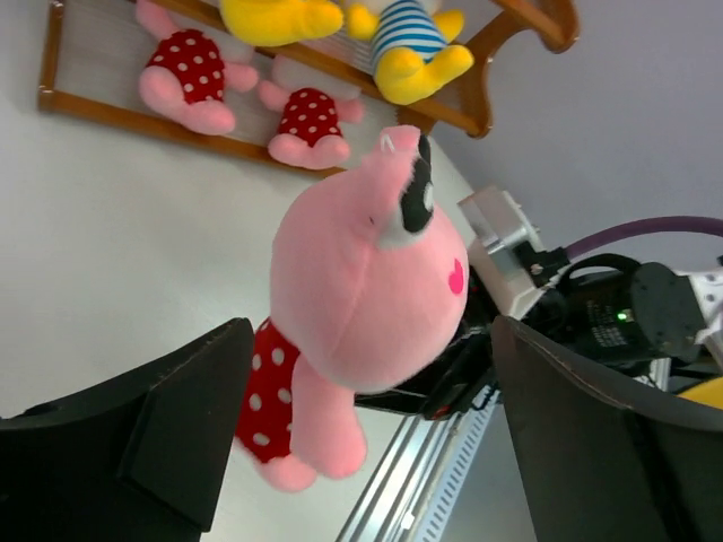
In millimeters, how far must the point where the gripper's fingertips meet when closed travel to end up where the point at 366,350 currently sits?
26

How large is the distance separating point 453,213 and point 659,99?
0.338 metres

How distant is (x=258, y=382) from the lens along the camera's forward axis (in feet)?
0.758

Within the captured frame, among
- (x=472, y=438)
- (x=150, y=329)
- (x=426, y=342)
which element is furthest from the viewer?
(x=472, y=438)

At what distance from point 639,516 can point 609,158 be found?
0.765 m

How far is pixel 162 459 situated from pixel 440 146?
81.3cm

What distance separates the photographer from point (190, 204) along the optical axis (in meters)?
0.493

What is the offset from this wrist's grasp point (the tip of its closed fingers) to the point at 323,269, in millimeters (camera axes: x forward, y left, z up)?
(18, 17, 20)

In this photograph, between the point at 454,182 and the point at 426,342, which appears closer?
the point at 426,342

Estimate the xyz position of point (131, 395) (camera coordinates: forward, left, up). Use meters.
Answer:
(0.082, 0.044, -0.023)

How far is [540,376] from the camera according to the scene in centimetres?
10.5

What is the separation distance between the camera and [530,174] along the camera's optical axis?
798mm

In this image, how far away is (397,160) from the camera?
0.156 meters

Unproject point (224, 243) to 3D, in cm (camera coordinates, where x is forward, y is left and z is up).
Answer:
(50.4, 16.4, 3.2)

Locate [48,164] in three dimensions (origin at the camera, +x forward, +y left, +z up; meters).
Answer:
(0.420, 0.308, 0.104)

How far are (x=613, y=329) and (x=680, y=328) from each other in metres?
0.040

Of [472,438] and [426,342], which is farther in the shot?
[472,438]

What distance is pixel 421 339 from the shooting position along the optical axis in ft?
0.574

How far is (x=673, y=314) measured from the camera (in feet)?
0.845

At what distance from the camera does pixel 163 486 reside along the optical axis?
0.088m

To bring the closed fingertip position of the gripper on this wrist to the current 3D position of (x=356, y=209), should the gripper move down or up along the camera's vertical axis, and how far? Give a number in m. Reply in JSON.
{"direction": "up", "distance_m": 0.042}

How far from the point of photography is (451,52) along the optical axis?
445mm

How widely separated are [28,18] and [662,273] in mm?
610

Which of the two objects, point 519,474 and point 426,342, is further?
point 519,474

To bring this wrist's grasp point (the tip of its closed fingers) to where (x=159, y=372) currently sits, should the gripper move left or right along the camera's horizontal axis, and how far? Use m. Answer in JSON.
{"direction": "left", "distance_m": 0.046}

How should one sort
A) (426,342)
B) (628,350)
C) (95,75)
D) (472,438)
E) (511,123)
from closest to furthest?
1. (426,342)
2. (628,350)
3. (95,75)
4. (472,438)
5. (511,123)
